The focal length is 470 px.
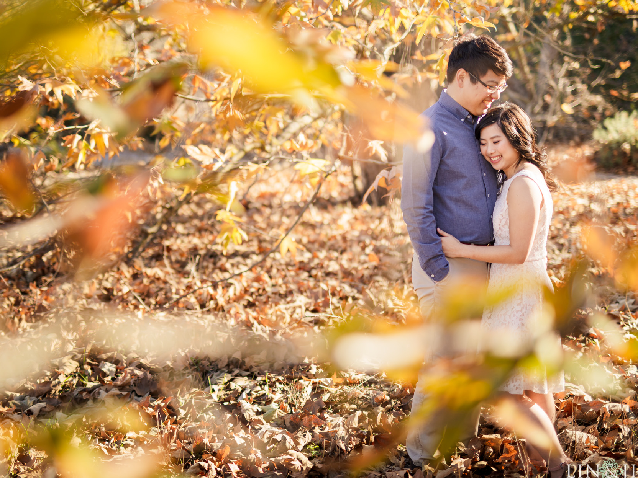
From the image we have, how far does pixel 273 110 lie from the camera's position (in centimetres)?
258

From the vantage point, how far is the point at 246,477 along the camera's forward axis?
2.49 m

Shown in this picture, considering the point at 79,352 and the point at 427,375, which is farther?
the point at 79,352

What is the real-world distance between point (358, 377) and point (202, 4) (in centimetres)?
306

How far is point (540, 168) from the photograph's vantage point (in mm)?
2420

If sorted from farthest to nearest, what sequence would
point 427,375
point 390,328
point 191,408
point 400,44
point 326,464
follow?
point 400,44 → point 191,408 → point 326,464 → point 427,375 → point 390,328

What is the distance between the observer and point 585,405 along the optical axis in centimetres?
290

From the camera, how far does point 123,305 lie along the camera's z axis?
4544mm

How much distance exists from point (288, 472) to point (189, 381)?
1.14 meters

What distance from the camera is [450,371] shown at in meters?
0.83

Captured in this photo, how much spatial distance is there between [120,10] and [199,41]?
3.51m

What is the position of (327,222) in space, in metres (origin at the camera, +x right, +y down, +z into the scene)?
(0.12, -0.27, 7.45)

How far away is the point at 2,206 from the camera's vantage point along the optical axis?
434cm

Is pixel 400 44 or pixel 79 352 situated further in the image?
pixel 400 44

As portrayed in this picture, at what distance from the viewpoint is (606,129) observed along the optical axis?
40.7 ft

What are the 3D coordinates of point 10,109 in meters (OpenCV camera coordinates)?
(-0.48, -0.20, 0.70)

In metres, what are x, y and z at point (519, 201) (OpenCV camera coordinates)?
(0.92, -0.18, 2.23)

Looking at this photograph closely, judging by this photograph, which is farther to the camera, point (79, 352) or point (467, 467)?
point (79, 352)

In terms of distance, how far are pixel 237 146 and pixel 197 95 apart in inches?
54.4

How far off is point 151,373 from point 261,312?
1211 mm

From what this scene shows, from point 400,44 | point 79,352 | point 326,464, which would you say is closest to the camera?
point 326,464

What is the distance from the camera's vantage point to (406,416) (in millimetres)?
2659

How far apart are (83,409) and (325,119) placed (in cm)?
421
